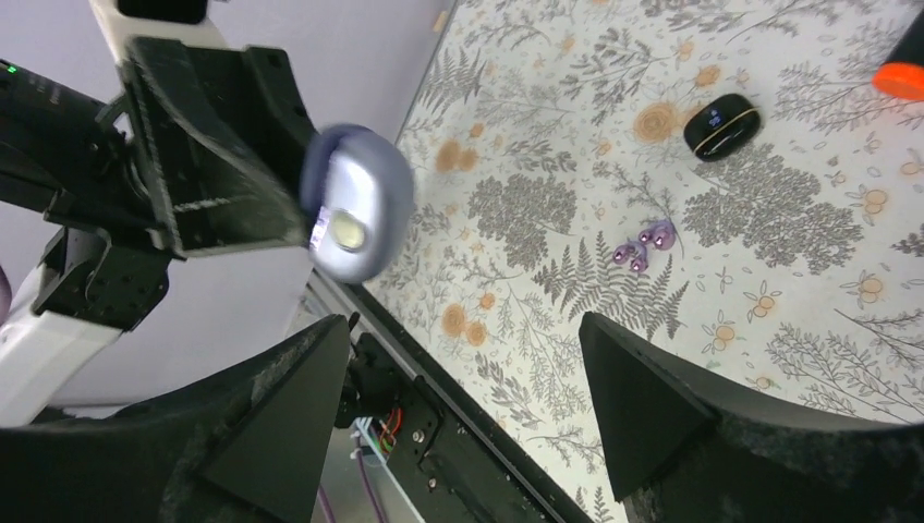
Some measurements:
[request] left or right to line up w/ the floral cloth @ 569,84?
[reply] right
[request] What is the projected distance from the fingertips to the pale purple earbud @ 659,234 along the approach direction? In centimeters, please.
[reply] 19.5 cm
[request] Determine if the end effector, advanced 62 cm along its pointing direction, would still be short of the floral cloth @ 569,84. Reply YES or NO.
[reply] NO
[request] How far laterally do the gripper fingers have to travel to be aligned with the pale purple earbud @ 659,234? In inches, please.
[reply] 6.5 in to the right
